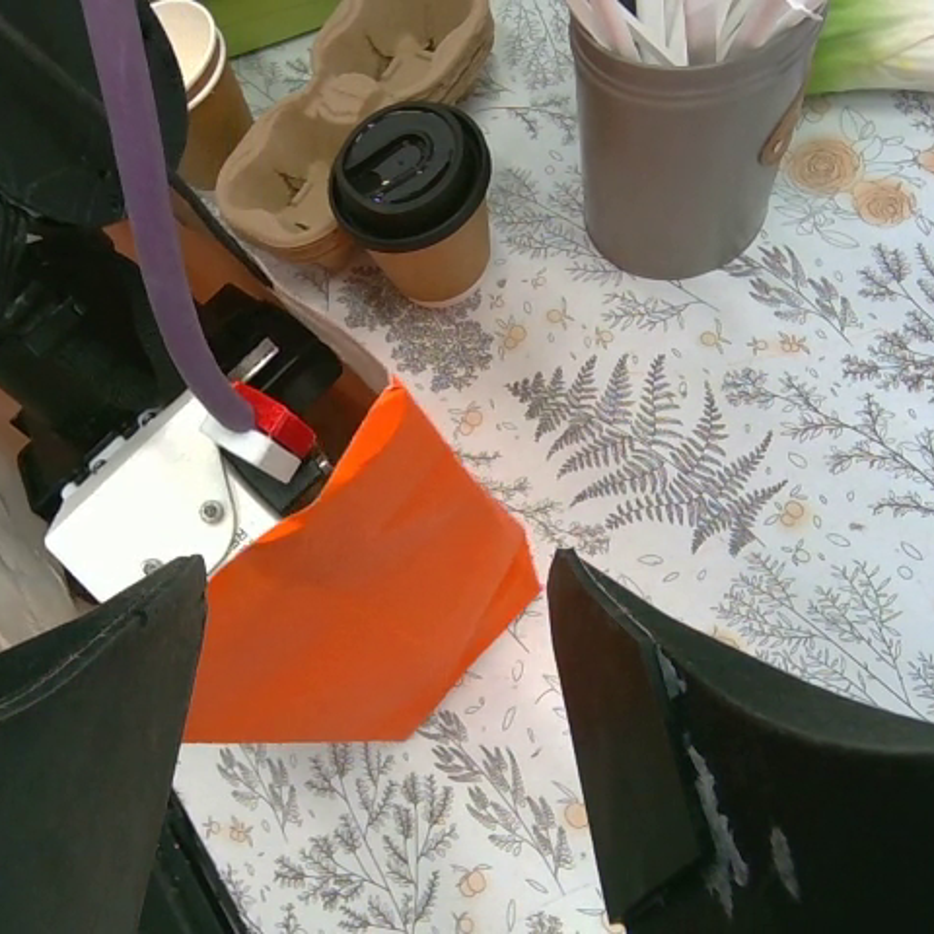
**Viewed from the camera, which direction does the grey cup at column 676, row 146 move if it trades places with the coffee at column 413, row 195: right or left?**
left

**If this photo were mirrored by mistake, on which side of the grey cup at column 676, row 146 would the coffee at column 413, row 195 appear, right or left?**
right

